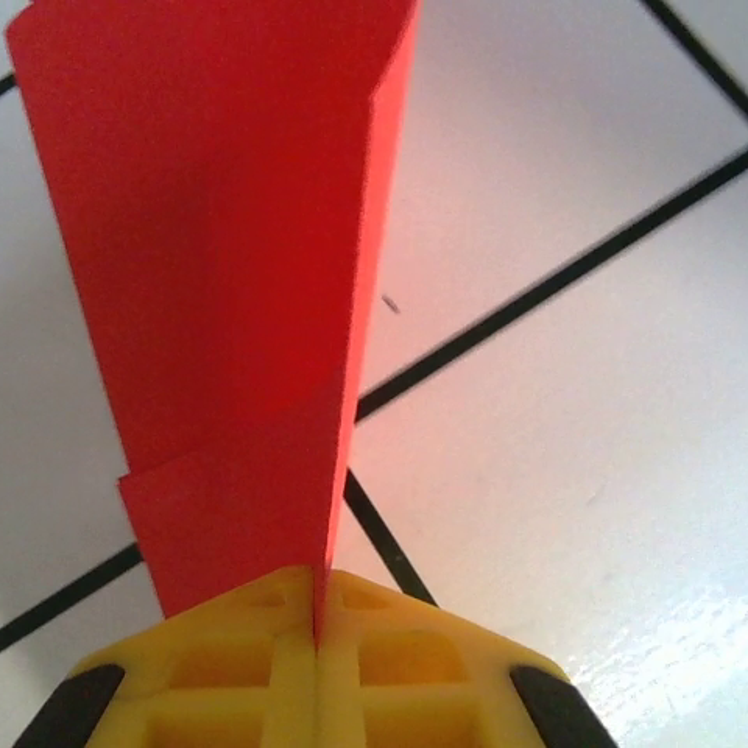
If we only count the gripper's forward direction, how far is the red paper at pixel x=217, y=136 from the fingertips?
6.3 cm
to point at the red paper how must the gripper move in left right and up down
Left 1.8 cm; up 6.1 cm
